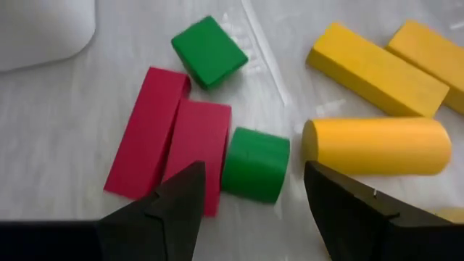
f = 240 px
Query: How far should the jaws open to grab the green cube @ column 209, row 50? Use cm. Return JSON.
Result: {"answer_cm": 3.1}
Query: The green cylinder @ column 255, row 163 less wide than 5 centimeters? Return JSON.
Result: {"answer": true}
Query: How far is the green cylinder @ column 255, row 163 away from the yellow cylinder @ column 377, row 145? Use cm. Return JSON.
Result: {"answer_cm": 5.7}
